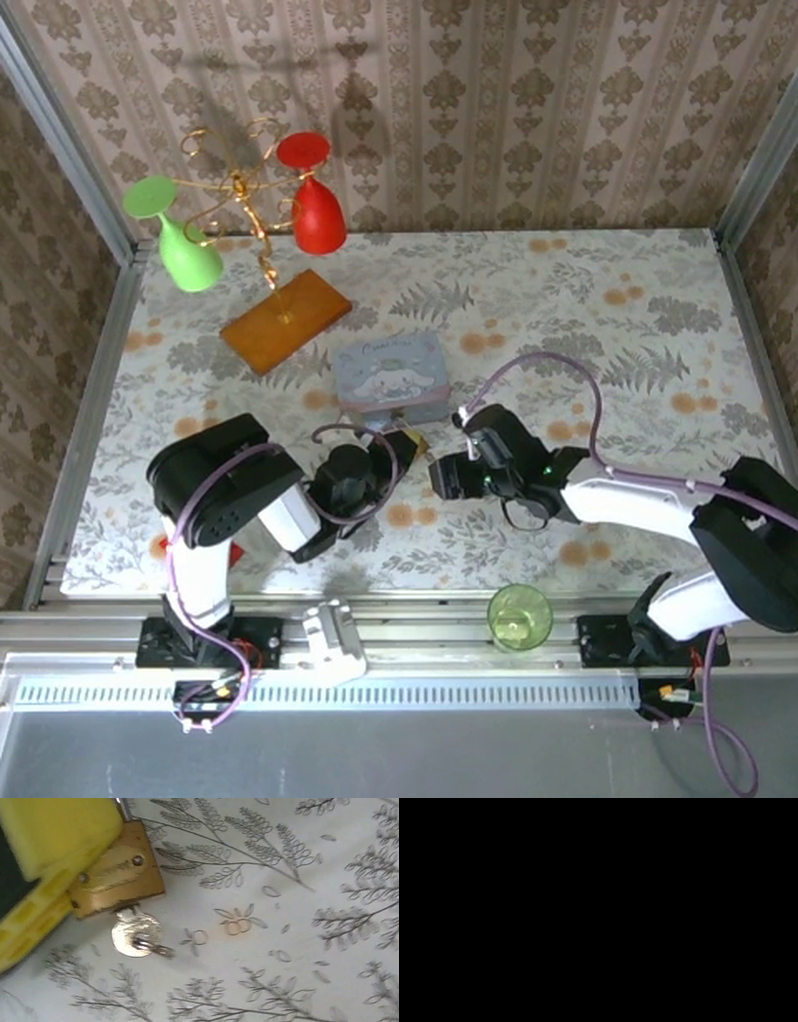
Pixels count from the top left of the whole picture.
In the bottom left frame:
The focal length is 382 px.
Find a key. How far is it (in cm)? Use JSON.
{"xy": [134, 935], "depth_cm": 12.3}
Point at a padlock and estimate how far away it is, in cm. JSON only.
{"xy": [115, 874], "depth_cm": 11.7}
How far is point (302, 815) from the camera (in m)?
0.138
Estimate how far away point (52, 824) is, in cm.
10.0
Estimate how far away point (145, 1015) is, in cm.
14.4
